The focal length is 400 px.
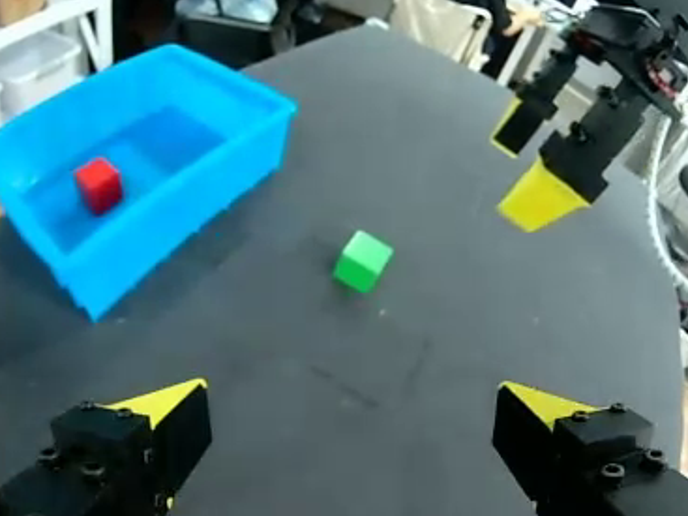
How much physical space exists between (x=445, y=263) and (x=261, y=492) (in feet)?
0.79

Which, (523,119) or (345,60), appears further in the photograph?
(345,60)

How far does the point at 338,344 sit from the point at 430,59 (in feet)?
1.98

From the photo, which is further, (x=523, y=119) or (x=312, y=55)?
(x=312, y=55)

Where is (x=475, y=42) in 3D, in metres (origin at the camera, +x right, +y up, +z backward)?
(0.601, 0.986, -1.550)

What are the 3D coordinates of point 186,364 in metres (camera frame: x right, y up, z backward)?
(-0.099, -0.068, -0.229)

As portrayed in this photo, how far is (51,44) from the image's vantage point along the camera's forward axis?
3.313ft

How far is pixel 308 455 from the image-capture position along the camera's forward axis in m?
0.22

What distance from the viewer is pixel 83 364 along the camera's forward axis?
0.674 ft

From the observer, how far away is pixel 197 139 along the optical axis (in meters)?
0.35

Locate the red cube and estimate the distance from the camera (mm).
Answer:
(96, 182), 254 mm

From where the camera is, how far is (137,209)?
0.21m

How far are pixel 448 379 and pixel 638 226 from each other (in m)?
0.49

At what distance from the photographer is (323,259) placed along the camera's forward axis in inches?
12.25

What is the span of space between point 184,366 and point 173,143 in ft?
0.72

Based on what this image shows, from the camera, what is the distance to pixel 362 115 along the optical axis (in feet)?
1.52

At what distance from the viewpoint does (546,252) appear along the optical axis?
397mm
